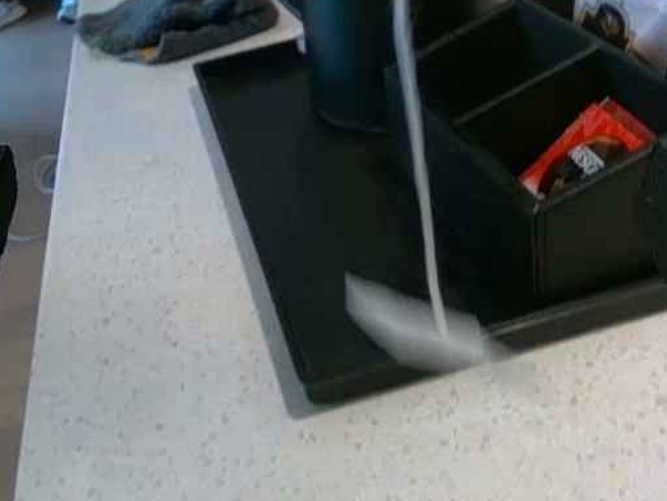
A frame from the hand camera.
Please tell me the depth of the spot at pixel 267,396 as seen from the camera.
A. 71.3 cm B. 139.0 cm C. 36.6 cm D. 18.8 cm
Answer: C
Estimate the real-world distance between the spot at pixel 300,374 and the spot at pixel 212,387.
A. 7.7 cm B. 4.8 cm
Answer: B
In this image, is the spot at pixel 547,238 over 80 cm away from the camera?
A. No B. Yes
Answer: A
What's the camera depth reading for the spot at pixel 16,353?
A. 501.9 cm B. 172.0 cm C. 293.8 cm D. 100.7 cm
Answer: B
Of the spot at pixel 231,497 and the spot at pixel 115,360, which sits deeper in the scene?
A. the spot at pixel 115,360 B. the spot at pixel 231,497
Answer: A
Please report the distance between the lens and the spot at pixel 212,387.
A. 37.5 cm B. 80.2 cm
Answer: A
How far does the spot at pixel 300,374 lie from the point of view of this shot?
A. 22.0 cm B. 35.0 cm
Answer: B
